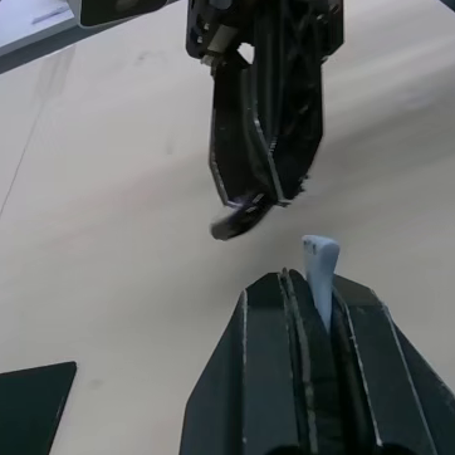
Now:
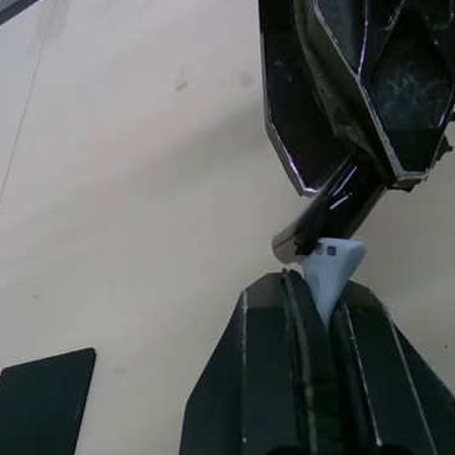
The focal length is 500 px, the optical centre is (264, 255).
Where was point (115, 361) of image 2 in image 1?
[90, 374]
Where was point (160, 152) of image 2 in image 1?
[146, 206]
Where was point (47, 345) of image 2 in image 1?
[32, 359]
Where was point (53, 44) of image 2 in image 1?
[53, 97]
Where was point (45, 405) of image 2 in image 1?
[28, 408]
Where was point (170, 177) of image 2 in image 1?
[153, 228]
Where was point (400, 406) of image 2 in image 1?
on the gripper
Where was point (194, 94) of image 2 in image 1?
[180, 161]
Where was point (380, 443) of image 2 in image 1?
on the gripper
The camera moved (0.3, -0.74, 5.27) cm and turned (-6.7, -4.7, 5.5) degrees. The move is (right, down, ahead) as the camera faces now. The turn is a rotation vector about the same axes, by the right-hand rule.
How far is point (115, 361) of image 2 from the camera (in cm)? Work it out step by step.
Match in image 1: (90, 374)
Lens distortion: small
Corrected for the turn = (90, 374) rotated by (6.7, 4.7, -5.5) degrees = (147, 325)
Disparity in y = 325 − 361 = -36 px
Pixels from centre = 325 − 255 = 70 px
Depth = (focal length × move down − pixels from centre × move ahead) / disparity = (500 × (-0.74) − 70 × 5.27) / (-36) = (-370 − 368.9) / (-36) = -738.9 / (-36) = 20.5 cm
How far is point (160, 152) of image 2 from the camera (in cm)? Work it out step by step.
Match in image 1: (146, 206)
Lens distortion: small
Corrected for the turn = (146, 206) rotated by (6.7, 4.7, -5.5) degrees = (180, 157)
Disparity in x = 180 − 160 = 20 px
Pixels from centre = 180 − 264 = -84 px
Depth = (focal length × move right − pixels from centre × move ahead) / disparity = (500 × 0.3 − (-84) × 5.27) / 20 = (150 − (-442.68)) / 20 = 592.68 / 20 = 29.6 cm
